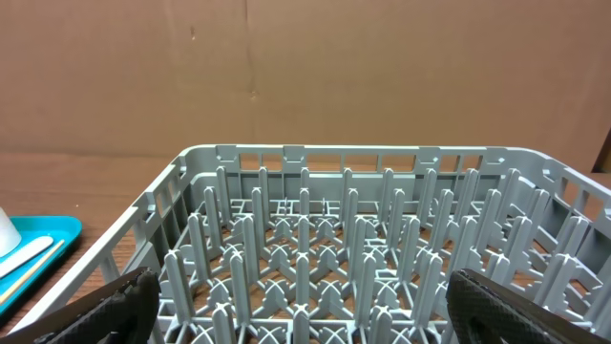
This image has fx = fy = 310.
(1) Which is closer, the grey plastic rack near (323, 251) or the thin wooden stick near (43, 259), to the gripper fingertips?
Solution: Given the grey plastic rack near (323, 251) and the thin wooden stick near (43, 259), the closer one to the gripper is the grey plastic rack.
